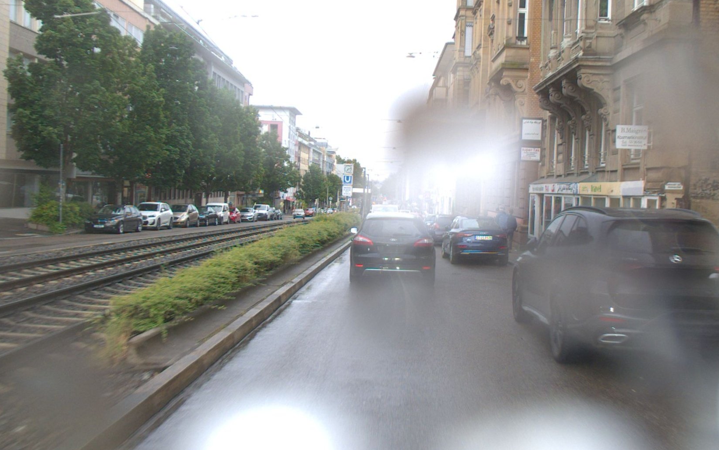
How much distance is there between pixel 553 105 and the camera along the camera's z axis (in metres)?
23.3

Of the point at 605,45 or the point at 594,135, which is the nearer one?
the point at 605,45

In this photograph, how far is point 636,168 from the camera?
656 inches

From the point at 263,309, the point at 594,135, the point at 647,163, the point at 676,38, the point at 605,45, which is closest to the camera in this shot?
the point at 263,309

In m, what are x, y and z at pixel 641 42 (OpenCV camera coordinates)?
(6.58, -4.06, 16.37)

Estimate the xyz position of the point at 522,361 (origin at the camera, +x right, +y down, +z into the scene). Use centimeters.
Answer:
(163, 129, 707)

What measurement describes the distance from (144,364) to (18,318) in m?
4.28

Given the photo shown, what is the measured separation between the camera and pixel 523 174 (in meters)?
30.4

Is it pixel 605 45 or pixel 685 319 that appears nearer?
pixel 685 319

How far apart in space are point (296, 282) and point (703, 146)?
9.23 m

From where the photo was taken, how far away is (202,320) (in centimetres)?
793

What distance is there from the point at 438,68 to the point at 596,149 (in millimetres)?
54806

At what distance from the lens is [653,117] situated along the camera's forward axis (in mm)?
15889

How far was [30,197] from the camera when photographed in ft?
141

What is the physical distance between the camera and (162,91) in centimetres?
4463

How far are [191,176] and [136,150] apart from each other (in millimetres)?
15130

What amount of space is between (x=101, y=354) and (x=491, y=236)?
52.5ft

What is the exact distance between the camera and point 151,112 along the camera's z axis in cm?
4374

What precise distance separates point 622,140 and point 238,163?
53117 millimetres

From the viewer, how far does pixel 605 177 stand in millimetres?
19306

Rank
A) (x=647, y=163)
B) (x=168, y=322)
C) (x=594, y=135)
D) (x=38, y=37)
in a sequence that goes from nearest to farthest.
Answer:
1. (x=168, y=322)
2. (x=647, y=163)
3. (x=594, y=135)
4. (x=38, y=37)

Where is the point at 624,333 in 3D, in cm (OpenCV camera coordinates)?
(251, 97, 668)
